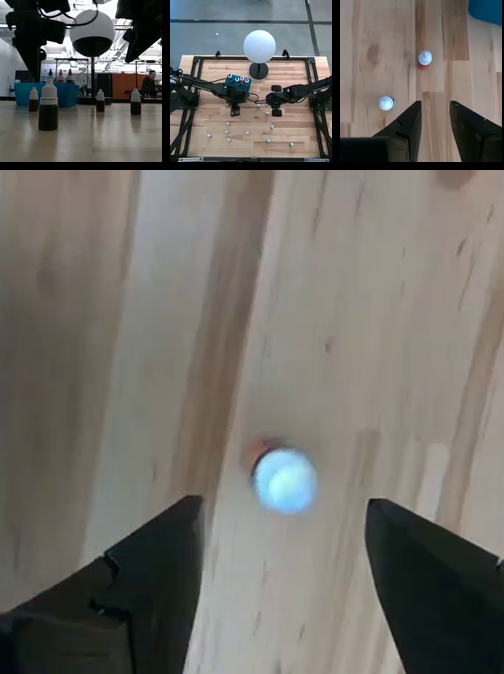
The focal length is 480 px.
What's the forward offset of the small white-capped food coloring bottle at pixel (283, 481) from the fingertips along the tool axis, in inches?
1.0 inches
